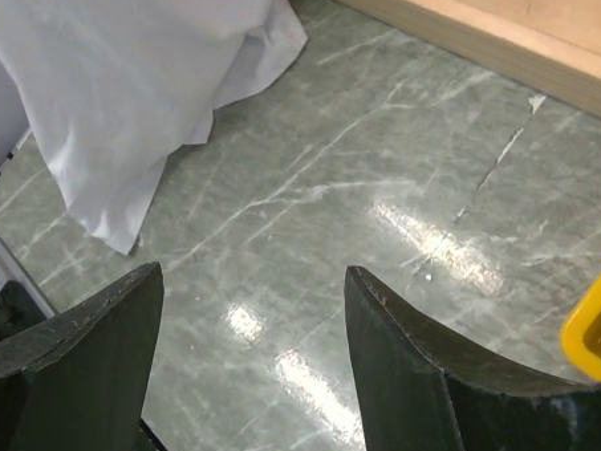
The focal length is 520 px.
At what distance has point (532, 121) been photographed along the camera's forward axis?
0.408 meters

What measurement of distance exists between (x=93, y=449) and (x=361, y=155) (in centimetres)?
38.8

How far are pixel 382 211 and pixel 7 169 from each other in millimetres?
498

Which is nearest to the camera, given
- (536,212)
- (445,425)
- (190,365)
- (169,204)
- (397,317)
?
(445,425)

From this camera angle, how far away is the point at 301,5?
525 mm

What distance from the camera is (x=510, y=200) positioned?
39.9cm

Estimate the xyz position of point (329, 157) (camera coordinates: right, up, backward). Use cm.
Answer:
(2.6, 6.1, -46.8)

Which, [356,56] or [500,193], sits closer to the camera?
[500,193]

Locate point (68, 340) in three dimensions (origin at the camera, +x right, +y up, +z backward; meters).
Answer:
(-0.040, -0.020, -0.087)

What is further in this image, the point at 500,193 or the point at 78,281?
the point at 78,281

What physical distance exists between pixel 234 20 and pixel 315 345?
0.296 meters

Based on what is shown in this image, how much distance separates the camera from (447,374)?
0.074 m

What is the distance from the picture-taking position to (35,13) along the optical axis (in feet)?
1.169

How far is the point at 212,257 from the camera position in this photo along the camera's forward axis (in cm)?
48.8

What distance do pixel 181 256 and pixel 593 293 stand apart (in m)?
0.344

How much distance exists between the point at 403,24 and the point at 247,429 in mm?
372

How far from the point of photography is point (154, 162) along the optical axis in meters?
0.547

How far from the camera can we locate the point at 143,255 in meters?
0.521

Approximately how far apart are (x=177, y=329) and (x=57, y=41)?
267 millimetres

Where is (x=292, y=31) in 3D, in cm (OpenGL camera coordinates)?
(-0.8, 19.5, -51.8)

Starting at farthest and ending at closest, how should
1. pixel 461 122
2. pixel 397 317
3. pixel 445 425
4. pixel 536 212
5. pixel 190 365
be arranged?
pixel 190 365 > pixel 461 122 > pixel 536 212 > pixel 397 317 > pixel 445 425

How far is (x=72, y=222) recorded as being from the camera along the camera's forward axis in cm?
57.4

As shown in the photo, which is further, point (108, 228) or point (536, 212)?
point (108, 228)
